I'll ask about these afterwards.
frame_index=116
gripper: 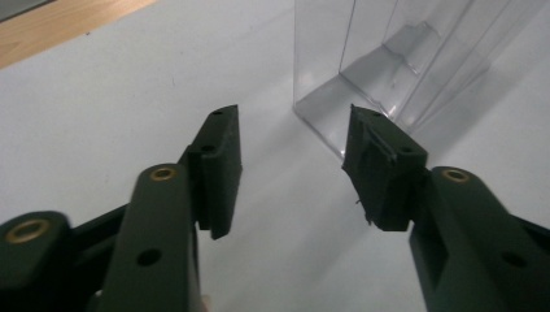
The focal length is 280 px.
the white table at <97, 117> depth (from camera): 17.3 centimetres
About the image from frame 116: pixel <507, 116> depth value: 16.3 centimetres
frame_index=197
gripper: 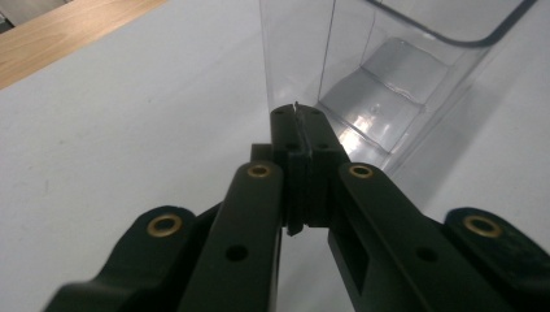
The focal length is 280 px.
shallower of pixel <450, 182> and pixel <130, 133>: pixel <450, 182>
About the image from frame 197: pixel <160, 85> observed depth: 18.3 centimetres
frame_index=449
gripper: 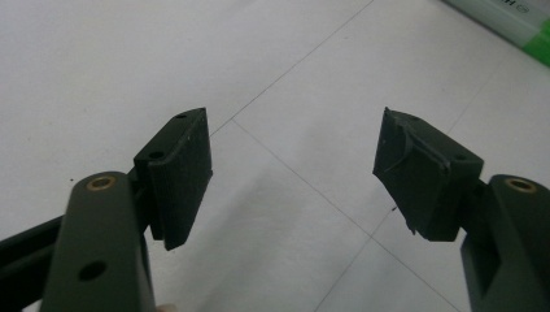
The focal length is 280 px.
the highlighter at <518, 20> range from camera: 17.1 centimetres
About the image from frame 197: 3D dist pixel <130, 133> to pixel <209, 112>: 4.8 centimetres
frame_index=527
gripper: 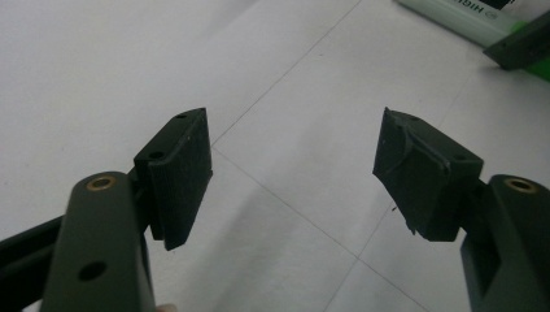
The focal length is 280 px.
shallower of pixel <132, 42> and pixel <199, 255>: pixel <199, 255>
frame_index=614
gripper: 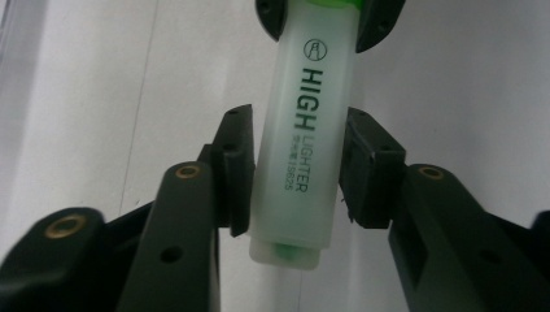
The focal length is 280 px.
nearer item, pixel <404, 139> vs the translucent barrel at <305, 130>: the translucent barrel at <305, 130>
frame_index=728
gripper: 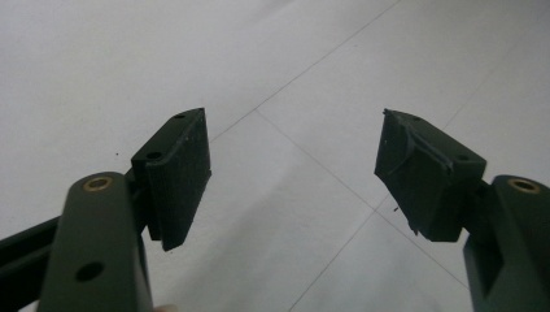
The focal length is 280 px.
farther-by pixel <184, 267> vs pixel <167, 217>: 5.1 centimetres
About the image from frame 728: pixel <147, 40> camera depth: 21.0 centimetres
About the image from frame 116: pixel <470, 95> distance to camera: 17.1 centimetres
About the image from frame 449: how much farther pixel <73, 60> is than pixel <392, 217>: 4.2 centimetres
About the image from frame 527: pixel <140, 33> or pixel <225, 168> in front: pixel <225, 168>
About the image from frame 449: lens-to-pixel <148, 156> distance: 7.7 centimetres
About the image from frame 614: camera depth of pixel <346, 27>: 7.7 centimetres
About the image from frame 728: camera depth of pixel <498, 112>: 17.5 centimetres
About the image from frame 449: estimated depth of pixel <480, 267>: 6.6 centimetres
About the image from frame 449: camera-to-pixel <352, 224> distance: 12.9 centimetres
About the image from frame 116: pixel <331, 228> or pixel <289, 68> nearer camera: pixel <331, 228>
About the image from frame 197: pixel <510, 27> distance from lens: 19.7 centimetres
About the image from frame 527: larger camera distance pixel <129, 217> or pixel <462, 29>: pixel <462, 29>
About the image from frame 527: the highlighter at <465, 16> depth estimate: 18.1 centimetres
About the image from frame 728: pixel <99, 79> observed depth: 18.8 centimetres
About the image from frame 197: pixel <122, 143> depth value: 16.1 centimetres
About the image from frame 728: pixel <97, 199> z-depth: 6.7 centimetres
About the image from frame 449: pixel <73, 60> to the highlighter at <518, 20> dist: 27.5 centimetres
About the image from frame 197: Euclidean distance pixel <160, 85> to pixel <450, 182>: 18.0 centimetres
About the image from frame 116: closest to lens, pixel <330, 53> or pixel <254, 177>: pixel <254, 177>
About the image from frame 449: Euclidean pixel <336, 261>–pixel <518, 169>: 10.4 centimetres
